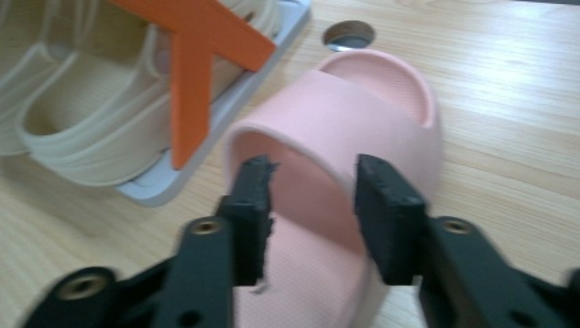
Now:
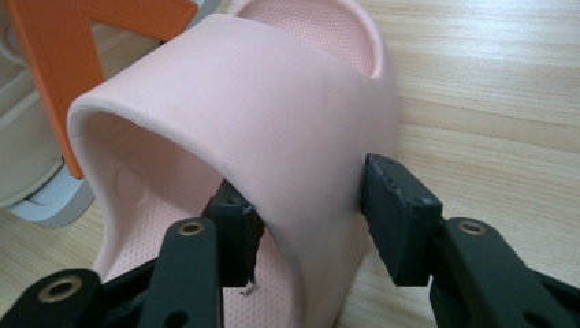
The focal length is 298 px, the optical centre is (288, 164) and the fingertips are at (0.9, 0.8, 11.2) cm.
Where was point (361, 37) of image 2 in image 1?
[416, 95]
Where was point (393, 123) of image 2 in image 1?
[436, 160]
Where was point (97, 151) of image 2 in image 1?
[235, 156]
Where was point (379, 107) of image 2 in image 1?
[428, 145]
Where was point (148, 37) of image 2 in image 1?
[237, 66]
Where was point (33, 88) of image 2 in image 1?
[160, 96]
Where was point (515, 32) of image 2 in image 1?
[528, 102]
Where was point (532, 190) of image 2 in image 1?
[536, 219]
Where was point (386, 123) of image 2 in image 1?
[432, 159]
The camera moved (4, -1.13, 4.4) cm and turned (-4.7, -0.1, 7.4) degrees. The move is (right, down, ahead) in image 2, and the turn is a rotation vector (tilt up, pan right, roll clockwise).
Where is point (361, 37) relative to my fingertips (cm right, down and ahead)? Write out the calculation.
Same point in image 1: (416, 95)
Lens distortion: small
Without the rotation = (416, 95) rotated by (4.7, 0.1, -7.4) degrees = (408, 52)
Parallax in x = 408 - 361 = 47 px
Pixels from centre = 408 - 288 = 120 px
Depth = (focal length * move right - pixels from centre * move ahead) / parallax = (298 * 4 - 120 * 4.4) / 47 = (1192 - 528) / 47 = 664 / 47 = 14.1 cm
Right of the camera = (x - centre x) * depth / focal length = (361 - 288) * 14.1 / 298 = 3.5 cm
Down from the camera = (y - centre y) * depth / focal length = (37 - 164) * 14.1 / 298 = -6.0 cm
Offset = (right, down, depth) - fingertips = (3.5, -6.0, 14.1) - (0.9, 0.8, 11.2) = (2.6, -6.8, 2.9) cm
Between the fingers? no
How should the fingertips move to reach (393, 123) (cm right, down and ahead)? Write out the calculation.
Same point in image 1: (436, 160)
Lens distortion: small
Without the rotation = (436, 160) rotated by (4.7, 0.1, -7.4) degrees = (434, 116)
Parallax in x = 434 - 393 = 41 px
Pixels from centre = 434 - 288 = 146 px
Depth = (focal length * move right - pixels from centre * move ahead) / parallax = (298 * 4 - 146 * 4.4) / 41 = (1192 - 642.4) / 41 = 549.6 / 41 = 13.4 cm
Right of the camera = (x - centre x) * depth / focal length = (393 - 288) * 13.4 / 298 = 4.7 cm
Down from the camera = (y - centre y) * depth / focal length = (123 - 164) * 13.4 / 298 = -1.8 cm
Offset = (right, down, depth) - fingertips = (4.7, -1.8, 13.4) - (0.9, 0.8, 11.2) = (3.8, -2.6, 2.2) cm
Between the fingers? no
